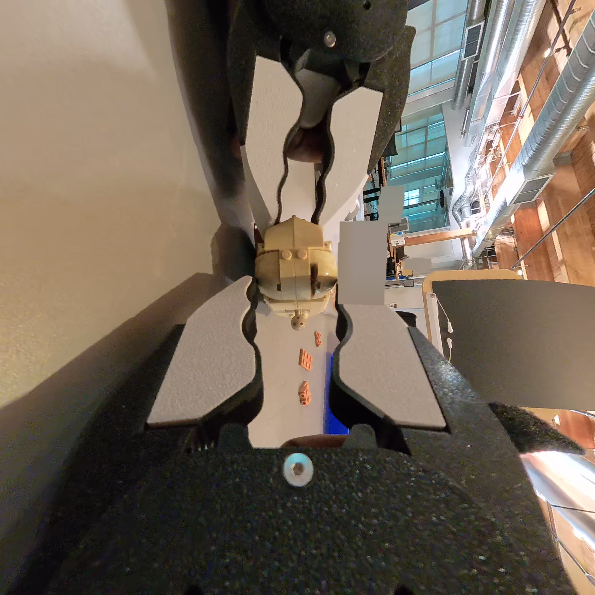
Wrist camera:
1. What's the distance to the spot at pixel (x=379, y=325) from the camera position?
It's roughly 0.09 m from the lens.
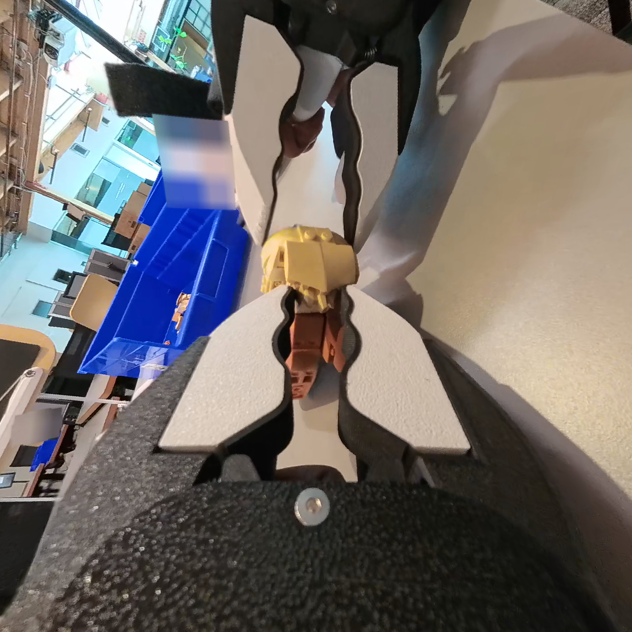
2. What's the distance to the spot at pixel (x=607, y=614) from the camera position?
It's roughly 0.08 m from the lens.
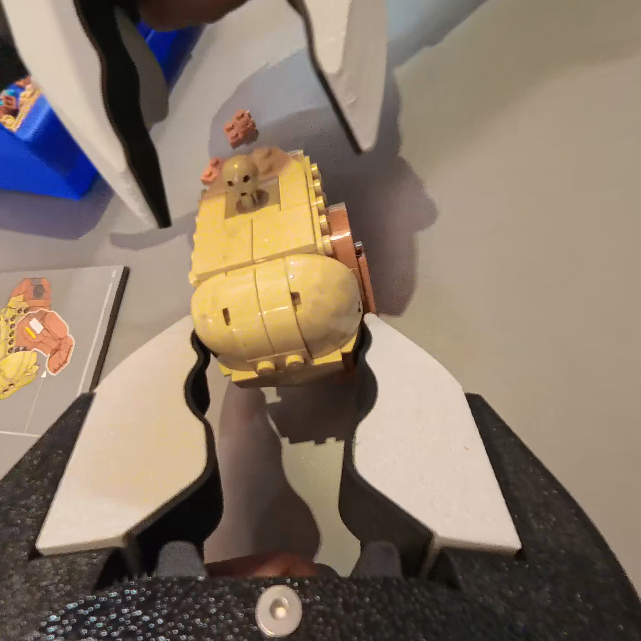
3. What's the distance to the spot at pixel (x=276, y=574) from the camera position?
It's roughly 0.13 m from the lens.
